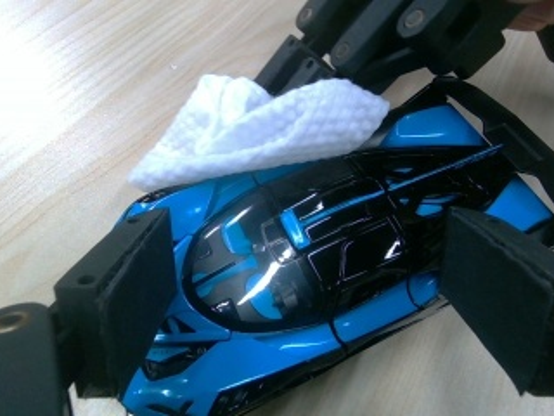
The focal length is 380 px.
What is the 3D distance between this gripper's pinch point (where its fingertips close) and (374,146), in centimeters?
3.8

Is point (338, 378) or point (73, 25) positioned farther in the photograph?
point (73, 25)

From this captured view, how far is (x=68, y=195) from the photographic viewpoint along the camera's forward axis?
0.464ft

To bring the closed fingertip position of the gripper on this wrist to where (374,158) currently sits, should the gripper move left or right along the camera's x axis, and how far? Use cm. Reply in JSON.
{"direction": "right", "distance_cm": 2.2}

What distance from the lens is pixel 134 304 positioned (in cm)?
6.9

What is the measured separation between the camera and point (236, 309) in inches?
3.85

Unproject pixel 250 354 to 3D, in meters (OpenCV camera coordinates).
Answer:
(-0.007, 0.036, 0.092)

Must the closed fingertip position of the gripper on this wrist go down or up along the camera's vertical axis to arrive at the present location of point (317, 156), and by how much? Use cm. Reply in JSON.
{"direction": "up", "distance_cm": 2.3}

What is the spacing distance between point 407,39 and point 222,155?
2.31 inches

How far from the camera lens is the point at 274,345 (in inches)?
3.69

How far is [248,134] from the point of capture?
11.2 centimetres

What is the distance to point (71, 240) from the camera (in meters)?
0.13

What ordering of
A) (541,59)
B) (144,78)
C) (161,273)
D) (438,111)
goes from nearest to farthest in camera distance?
(161,273) → (438,111) → (144,78) → (541,59)

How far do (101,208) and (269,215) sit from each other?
0.07 metres

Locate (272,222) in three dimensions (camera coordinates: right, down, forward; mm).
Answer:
(-1, 4, 104)

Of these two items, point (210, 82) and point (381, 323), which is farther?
point (210, 82)

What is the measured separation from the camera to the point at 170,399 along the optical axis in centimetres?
8.8

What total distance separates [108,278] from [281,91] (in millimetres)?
90

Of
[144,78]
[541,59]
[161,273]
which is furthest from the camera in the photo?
[541,59]

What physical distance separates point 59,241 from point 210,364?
3.04 inches

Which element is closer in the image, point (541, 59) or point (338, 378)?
point (338, 378)

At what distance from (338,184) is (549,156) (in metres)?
0.07

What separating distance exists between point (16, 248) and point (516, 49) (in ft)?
0.83

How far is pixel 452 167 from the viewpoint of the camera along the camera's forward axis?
11.7 centimetres

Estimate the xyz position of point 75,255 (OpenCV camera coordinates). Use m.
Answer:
(-0.070, 0.016, 0.129)

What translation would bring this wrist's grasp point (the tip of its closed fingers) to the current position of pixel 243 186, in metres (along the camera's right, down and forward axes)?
(-0.019, -0.014, 0.004)

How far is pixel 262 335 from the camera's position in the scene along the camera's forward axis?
0.10 metres
